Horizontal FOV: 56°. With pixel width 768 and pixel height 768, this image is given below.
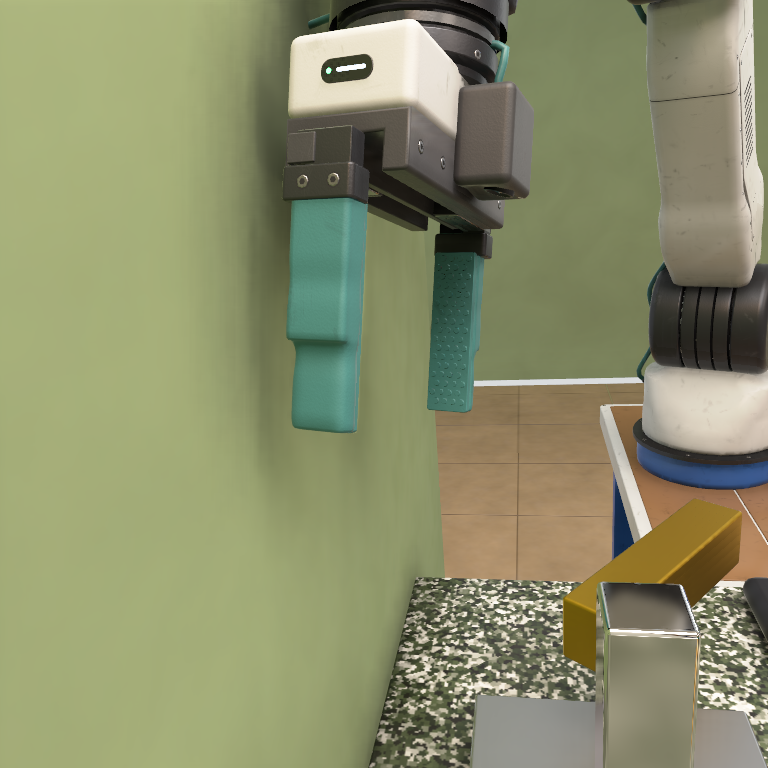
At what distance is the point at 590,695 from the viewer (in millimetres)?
442

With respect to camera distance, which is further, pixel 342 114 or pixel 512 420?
pixel 512 420

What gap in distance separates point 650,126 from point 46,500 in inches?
153.08

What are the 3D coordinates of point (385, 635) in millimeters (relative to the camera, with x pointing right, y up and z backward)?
(1, -160, -461)

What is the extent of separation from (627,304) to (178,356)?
388.9 centimetres

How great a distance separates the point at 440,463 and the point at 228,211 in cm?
285.0

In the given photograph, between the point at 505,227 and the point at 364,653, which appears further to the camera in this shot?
the point at 505,227

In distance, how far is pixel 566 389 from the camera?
3.83 meters

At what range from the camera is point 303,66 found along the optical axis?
0.24 metres

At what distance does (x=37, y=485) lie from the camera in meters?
0.14

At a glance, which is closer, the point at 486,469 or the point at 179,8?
the point at 179,8

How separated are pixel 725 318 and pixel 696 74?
0.916 ft

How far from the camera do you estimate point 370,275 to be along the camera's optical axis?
438 mm

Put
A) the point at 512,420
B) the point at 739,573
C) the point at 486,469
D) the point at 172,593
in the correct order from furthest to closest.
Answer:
1. the point at 512,420
2. the point at 486,469
3. the point at 739,573
4. the point at 172,593

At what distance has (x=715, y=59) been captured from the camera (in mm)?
632

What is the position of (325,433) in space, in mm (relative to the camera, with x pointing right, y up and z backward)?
(-27, -23, -334)

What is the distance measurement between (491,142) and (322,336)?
0.316 ft

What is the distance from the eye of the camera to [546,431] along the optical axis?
3287 millimetres

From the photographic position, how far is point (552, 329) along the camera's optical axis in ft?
12.90

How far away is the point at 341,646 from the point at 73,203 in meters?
0.27

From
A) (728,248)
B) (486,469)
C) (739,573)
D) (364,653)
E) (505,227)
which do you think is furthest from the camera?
(505,227)

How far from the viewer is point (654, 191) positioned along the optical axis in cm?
363.1

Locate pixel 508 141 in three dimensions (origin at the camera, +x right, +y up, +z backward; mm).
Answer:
(44, 86, -255)
